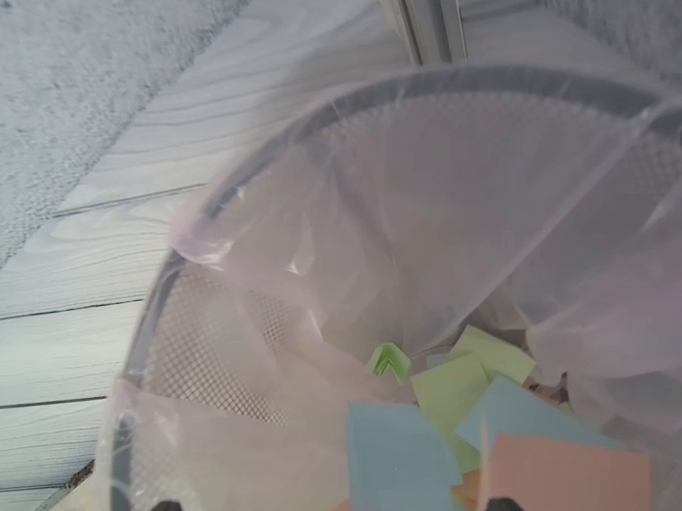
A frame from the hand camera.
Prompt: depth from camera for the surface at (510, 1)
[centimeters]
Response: 23 cm.

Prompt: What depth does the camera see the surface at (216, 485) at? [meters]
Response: 0.17 m.

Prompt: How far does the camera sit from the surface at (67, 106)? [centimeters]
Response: 26 cm.

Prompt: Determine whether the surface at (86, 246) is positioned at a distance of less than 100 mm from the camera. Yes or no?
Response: No.

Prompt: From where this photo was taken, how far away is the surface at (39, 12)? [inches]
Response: 9 in.

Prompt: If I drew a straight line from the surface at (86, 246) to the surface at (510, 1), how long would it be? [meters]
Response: 0.34 m.

